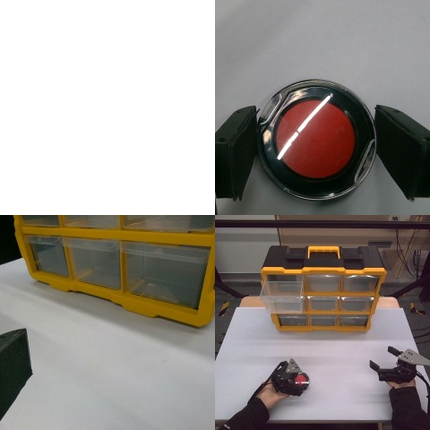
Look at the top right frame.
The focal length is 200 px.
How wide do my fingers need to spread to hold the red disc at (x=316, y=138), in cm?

That'd be about 3.4 cm.

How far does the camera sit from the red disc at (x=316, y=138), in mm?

Its depth is about 87 mm.

